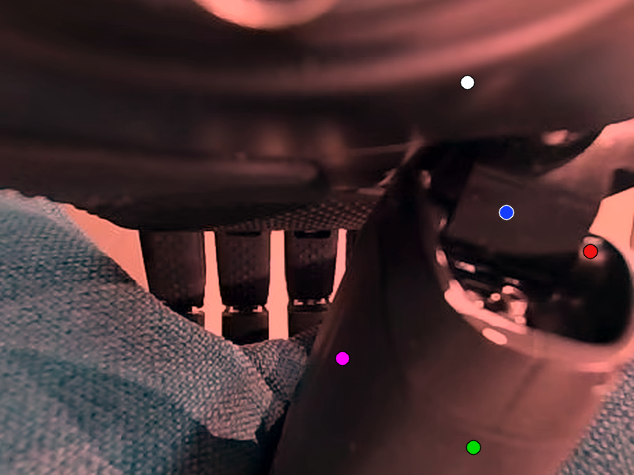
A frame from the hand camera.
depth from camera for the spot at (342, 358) 73 millimeters.
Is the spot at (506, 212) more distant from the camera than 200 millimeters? Nope.
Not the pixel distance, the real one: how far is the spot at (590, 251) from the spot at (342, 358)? 44 millimeters.
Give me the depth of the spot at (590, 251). 70 millimeters.
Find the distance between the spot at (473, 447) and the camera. 62 millimeters.
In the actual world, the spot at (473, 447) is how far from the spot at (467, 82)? 51 millimeters.
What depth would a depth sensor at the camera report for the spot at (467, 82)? 54 millimeters.
